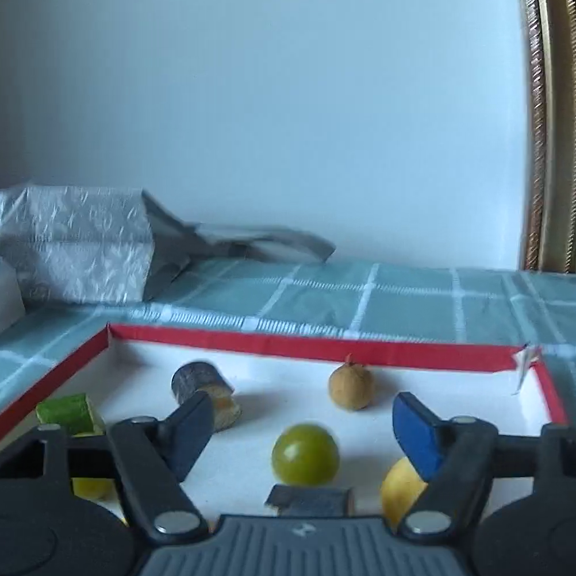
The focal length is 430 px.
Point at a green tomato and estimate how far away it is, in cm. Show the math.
Location: (306, 457)
Opposite edges: (271, 454), (338, 454)
Apparent span = 338 - 271 = 67 px
True span ≈ 3.1 cm
Distance from the camera = focal length · true span / apparent span = 430 · 3.1 / 67 = 19.9 cm
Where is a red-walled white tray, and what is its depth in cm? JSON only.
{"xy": [124, 366], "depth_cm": 31.7}
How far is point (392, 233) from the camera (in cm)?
64.5
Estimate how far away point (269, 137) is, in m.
0.636
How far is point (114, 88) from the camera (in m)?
0.667
